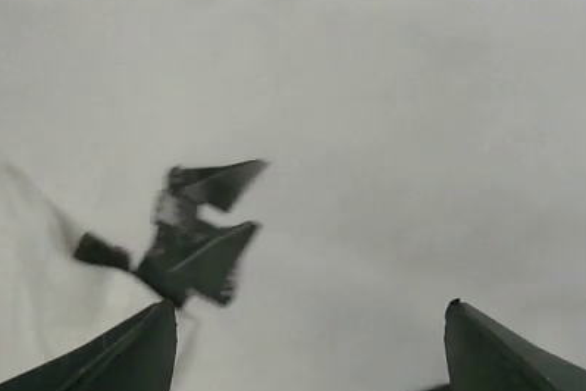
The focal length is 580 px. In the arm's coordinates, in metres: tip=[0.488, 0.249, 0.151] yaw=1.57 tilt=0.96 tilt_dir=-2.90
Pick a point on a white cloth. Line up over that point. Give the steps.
White cloth: at (503, 93)
Going straight down, the gripper lands at: (403, 295)
Offset right in the picture ≈ 0.046 m
Offset up in the picture ≈ 0.092 m
Picture right, in the arm's axes = (cos(yaw), sin(yaw)) = (cos(1.57), sin(1.57)) = (0.001, 1.000)
Picture up, in the arm's axes = (-sin(yaw), cos(yaw)) = (-1.000, 0.001)
Move = offset right × picture right + offset up × picture up = 0.046 × (0.001, 1.000) + 0.092 × (-1.000, 0.001) = (-0.092, 0.046) m
Target = tip + move = (0.488, 0.249) + (-0.092, 0.046) = (0.396, 0.295) m
Length of the move = √((-0.092)² + 0.046²) = 0.103 m
Lined up to begin with (within 0.02 m)? 0.103 ≥ 0.02, so no
